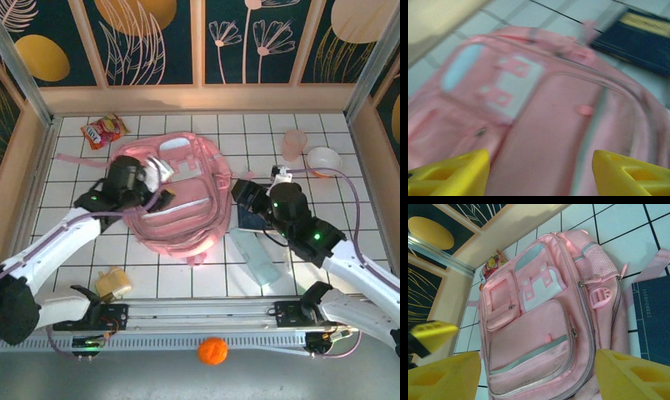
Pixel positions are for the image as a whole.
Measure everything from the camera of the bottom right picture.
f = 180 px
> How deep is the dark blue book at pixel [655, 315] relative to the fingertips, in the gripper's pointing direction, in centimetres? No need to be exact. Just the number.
14
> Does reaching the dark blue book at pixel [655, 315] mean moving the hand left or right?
right
